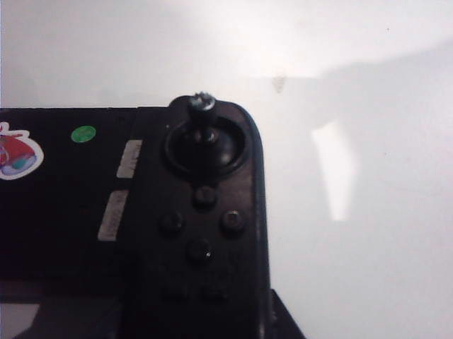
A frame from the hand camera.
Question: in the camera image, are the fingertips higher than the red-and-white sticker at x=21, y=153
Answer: no

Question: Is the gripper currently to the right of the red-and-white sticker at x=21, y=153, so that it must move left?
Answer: yes

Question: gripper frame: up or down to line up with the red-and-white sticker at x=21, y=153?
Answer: up

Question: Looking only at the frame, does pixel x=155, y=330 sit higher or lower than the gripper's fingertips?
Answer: lower

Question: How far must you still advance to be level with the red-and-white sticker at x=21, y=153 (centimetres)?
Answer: 4.6 cm

